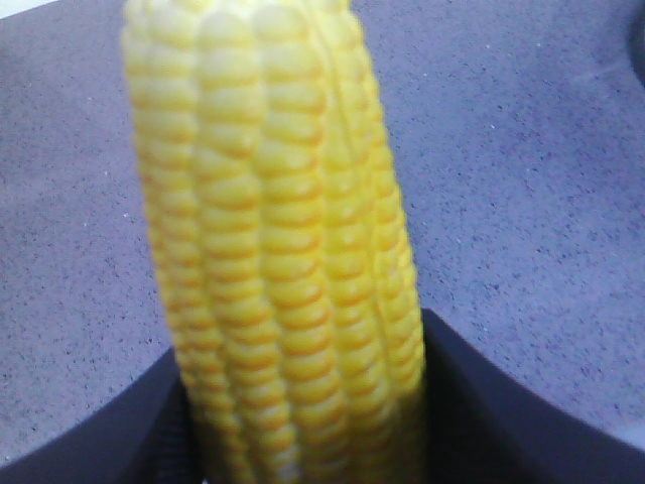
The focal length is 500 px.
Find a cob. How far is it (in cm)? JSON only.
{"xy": [278, 236], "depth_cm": 7.7}
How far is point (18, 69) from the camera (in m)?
0.56
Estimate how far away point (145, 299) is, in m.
0.43
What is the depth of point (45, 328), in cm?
43.3
